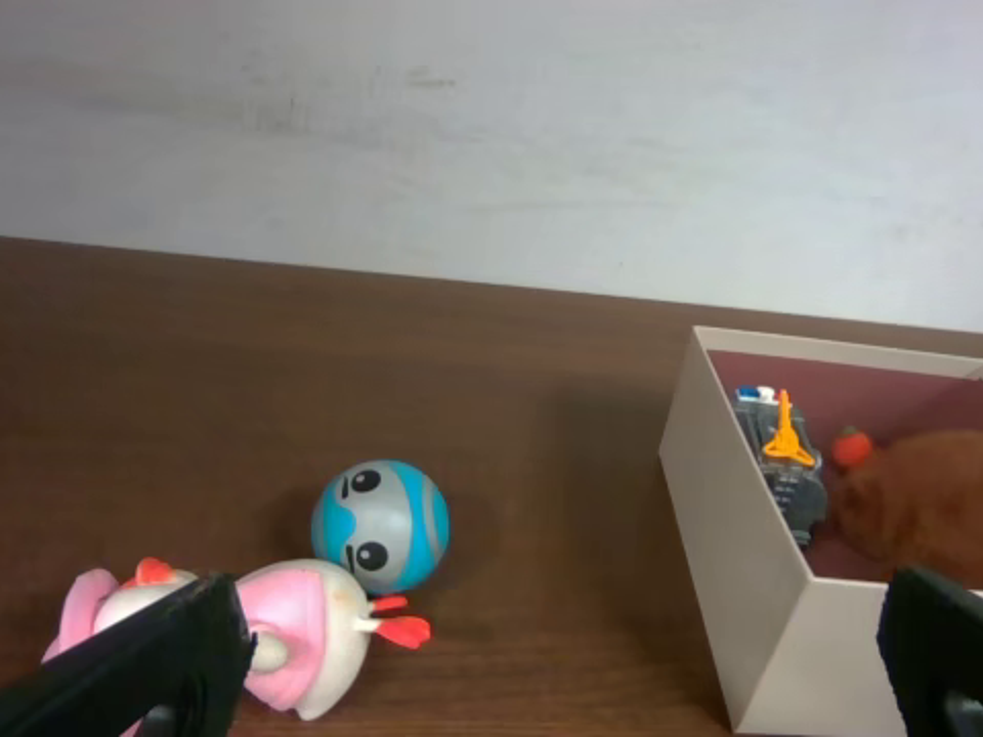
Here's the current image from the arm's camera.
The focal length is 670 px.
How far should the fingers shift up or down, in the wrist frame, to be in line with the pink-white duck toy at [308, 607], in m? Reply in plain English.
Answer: In the wrist camera image, the vertical offset of the pink-white duck toy at [308, 607] from the gripper's pointing line is 0.106m down.
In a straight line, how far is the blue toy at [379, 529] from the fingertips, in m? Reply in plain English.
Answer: Straight-line range from the fingertips to the blue toy at [379, 529]: 0.193m.
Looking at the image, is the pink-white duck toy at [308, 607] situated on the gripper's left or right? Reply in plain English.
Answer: In the photo, the pink-white duck toy at [308, 607] is found to the left of the gripper.
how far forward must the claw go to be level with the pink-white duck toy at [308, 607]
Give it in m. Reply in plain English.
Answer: The fingertips would draw level with the pink-white duck toy at [308, 607] after a forward move of 0.102m.
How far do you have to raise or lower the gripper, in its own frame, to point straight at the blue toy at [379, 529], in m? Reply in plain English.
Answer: The up/down move of the end effector in its own frame that lines it up with the blue toy at [379, 529] is 0.105m down.
